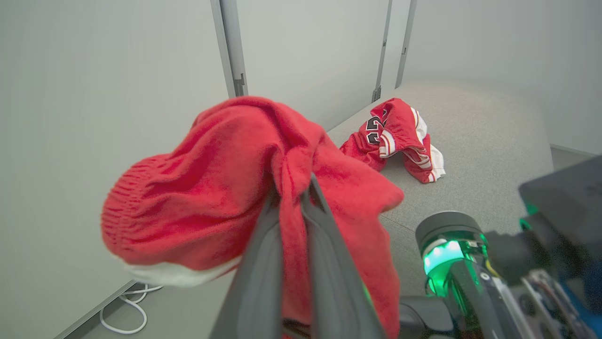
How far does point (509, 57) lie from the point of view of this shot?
1027 mm
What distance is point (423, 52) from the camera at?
1299 mm
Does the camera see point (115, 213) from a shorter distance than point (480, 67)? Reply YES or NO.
YES
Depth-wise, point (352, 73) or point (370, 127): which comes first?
point (370, 127)
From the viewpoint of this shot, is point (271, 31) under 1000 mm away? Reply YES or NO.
YES
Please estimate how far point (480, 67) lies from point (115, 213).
1508 mm
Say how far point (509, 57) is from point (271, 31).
1105 mm
